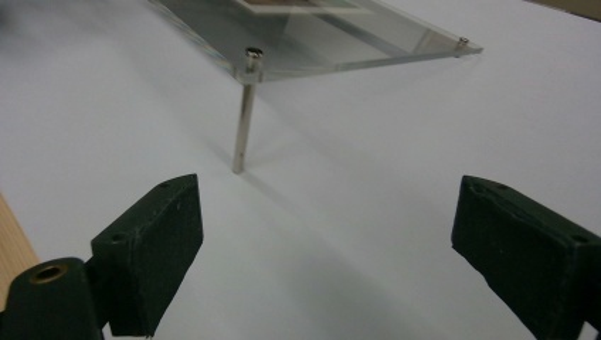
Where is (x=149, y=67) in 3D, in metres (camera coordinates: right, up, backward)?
(-0.119, 0.081, -0.243)

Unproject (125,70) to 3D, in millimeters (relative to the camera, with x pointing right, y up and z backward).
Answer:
(-136, 78, -239)

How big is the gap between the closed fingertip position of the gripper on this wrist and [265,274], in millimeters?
55

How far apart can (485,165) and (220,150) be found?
0.528 ft

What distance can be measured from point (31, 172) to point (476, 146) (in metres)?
0.264

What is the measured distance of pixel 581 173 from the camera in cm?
18.4

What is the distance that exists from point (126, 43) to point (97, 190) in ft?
0.540

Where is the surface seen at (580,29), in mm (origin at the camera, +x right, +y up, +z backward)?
(282, 142, -309)

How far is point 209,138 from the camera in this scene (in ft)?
0.636

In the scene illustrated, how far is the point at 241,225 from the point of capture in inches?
6.08

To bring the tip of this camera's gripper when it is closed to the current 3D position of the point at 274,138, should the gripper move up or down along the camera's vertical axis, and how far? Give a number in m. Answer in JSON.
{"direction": "up", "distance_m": 0.027}

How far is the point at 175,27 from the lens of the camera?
28.8cm

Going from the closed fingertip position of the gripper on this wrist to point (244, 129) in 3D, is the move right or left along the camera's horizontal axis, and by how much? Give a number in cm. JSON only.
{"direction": "left", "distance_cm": 3.9}

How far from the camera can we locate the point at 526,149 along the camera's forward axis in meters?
0.196

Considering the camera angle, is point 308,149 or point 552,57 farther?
point 552,57

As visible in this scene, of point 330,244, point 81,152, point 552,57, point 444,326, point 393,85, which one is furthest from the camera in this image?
point 552,57

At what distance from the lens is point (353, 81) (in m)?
0.238

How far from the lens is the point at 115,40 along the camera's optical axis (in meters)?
0.268

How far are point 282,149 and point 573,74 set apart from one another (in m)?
0.257

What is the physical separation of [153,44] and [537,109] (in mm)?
310

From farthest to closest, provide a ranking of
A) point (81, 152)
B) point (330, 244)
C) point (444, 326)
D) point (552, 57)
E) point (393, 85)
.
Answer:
point (552, 57), point (393, 85), point (81, 152), point (330, 244), point (444, 326)

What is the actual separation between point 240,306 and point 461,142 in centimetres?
16.5

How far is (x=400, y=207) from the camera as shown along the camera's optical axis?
0.539 feet

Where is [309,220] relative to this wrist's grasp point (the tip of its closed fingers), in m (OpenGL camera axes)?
(-0.004, -0.019, -0.046)

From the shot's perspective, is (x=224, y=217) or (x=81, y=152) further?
(x=81, y=152)

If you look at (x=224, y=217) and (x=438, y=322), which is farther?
(x=224, y=217)

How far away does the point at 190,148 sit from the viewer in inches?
7.39
